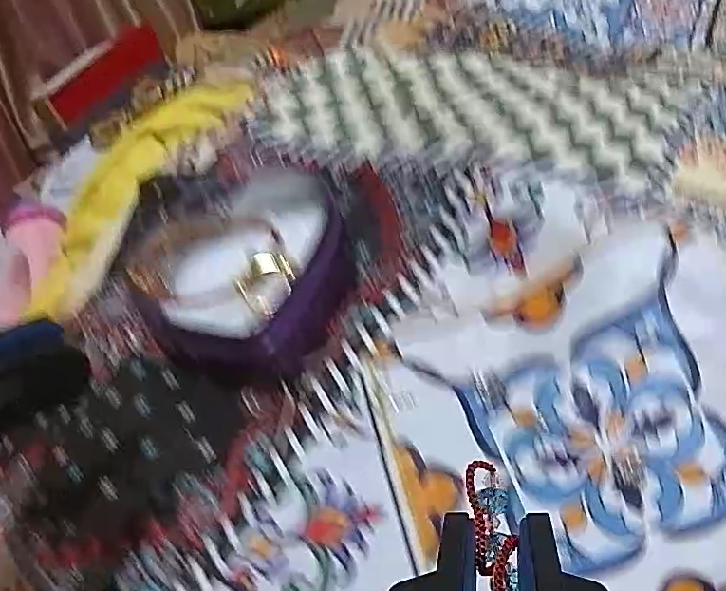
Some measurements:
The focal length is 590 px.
point (x=625, y=325) depth (from camera) = 196 millimeters
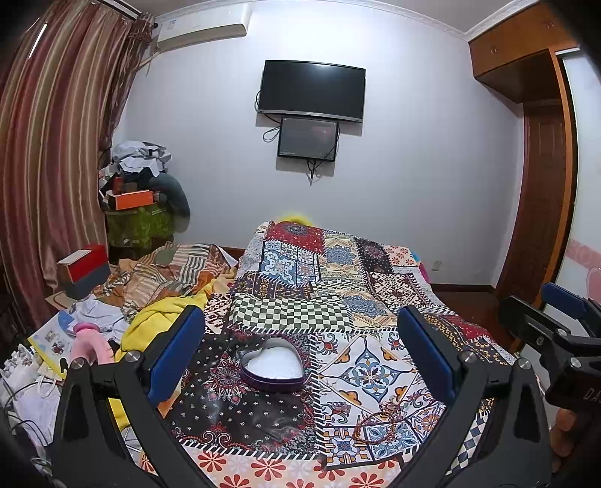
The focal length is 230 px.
point (x=227, y=235) depth (from camera) = 1761 millimeters
